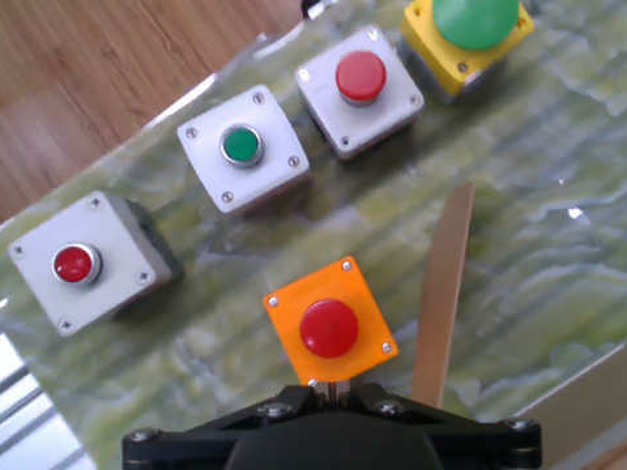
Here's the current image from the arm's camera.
Measure the width of the button at (329, 325) from the image. Tell me briefly. -> The button at (329, 325) measures 0.039 m across.
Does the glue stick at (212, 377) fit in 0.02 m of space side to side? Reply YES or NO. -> The camera can't see the glue stick from here.
